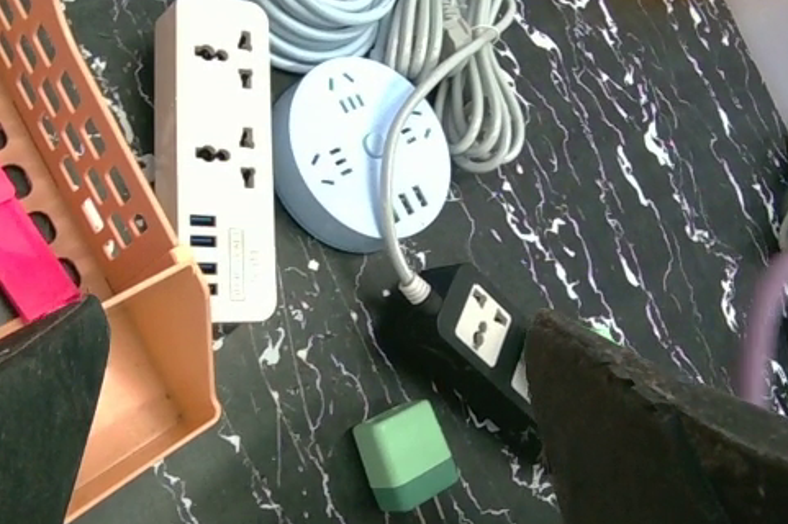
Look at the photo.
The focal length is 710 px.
Input: Picture this frame reflected across its vertical center line. On which side of the white adapter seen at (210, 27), right or left, does the green cube seen at (403, 449) land?
Output: Left
Input: To keep the white adapter from colliding with the green cube seen at (403, 449), which sideways direction in the image should it not be moved, left or right?
Output: Right
Input: Reading the image line by line, starting at the top like a page of text, which of the white adapter or the green cube seen at (403, 449) comes later?
Output: The green cube
